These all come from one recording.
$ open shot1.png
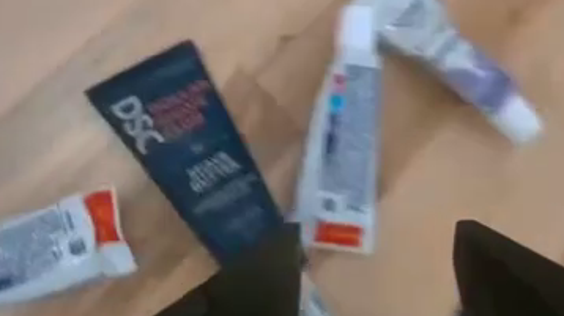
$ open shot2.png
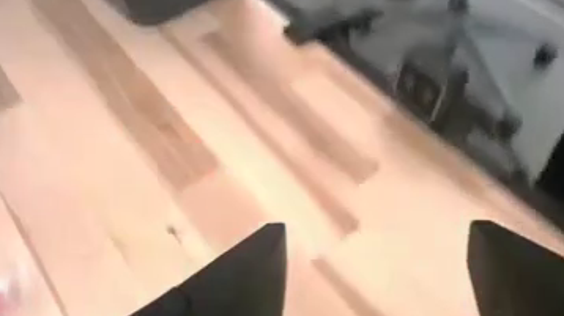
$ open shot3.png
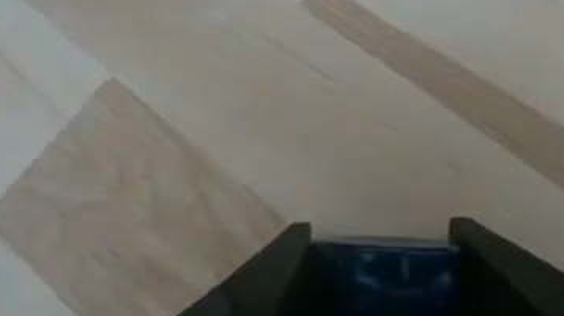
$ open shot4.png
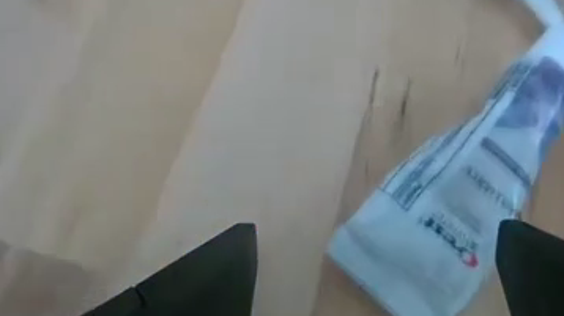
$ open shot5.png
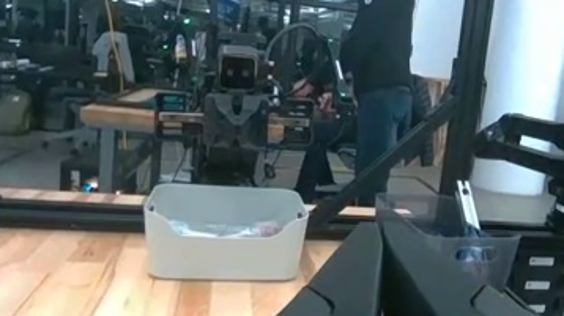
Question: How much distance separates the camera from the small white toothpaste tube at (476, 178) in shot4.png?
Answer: 12.8 centimeters or so.

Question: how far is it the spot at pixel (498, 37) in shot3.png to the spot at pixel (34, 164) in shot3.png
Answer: That's roughly 12.3 centimeters.

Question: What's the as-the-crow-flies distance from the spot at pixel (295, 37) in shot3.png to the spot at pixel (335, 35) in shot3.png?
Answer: About 1.1 centimeters.

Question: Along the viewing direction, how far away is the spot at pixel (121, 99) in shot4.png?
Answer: I'd estimate 14.3 centimeters.

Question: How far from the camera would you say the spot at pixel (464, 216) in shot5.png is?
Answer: Estimated at 75.1 centimeters.

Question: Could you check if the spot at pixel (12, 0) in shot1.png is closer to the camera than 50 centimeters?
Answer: yes

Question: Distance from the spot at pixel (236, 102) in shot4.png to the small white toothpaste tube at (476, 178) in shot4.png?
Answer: I'd say 6.9 centimeters.

